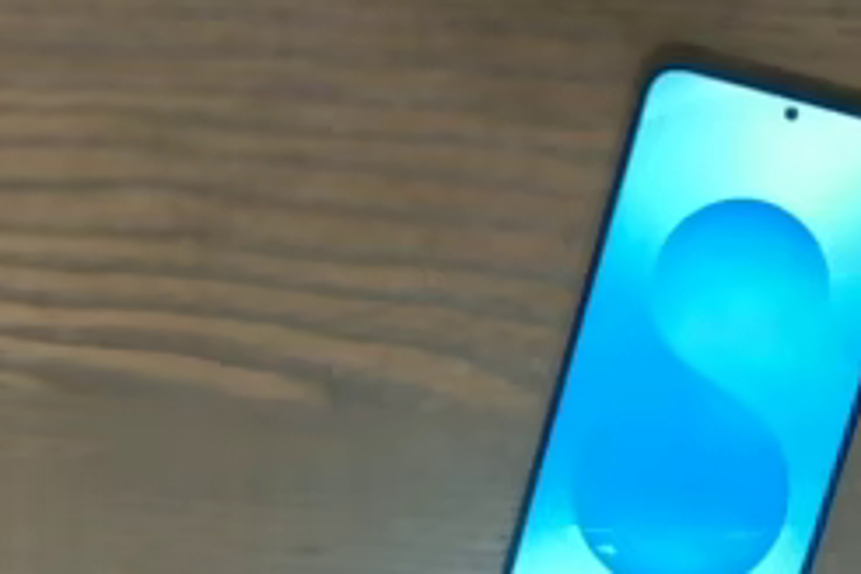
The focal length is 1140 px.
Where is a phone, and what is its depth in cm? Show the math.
Location: (778, 166)
Endpoints: (572, 341), (855, 421)
Size in the image = √((855 - 572)² + (421 - 341)²) = 294 px
True size ≈ 7.4 cm
Depth = focal length · true size / size in the image = 1140 · 7.4 / 294 = 28.7 cm
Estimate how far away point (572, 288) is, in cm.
29.7
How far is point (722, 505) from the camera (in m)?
0.291
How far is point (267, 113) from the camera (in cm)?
29.9
